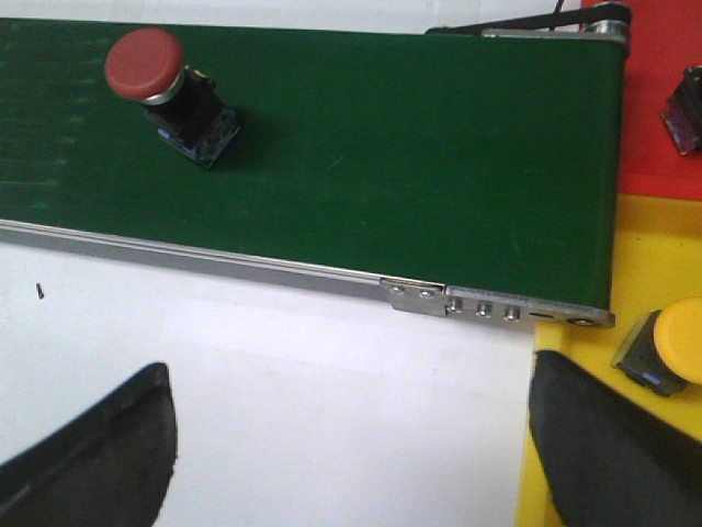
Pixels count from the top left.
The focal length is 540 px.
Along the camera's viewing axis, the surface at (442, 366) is 33.0 cm out.
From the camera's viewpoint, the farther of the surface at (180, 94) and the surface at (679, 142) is the surface at (679, 142).
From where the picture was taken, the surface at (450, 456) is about 31.4 cm away.
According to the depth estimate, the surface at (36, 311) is 39.2 cm from the camera.
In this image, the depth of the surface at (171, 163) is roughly 32.5 cm.
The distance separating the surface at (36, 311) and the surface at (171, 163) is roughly 16.7 cm.
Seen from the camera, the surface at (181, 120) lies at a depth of 28.2 cm.
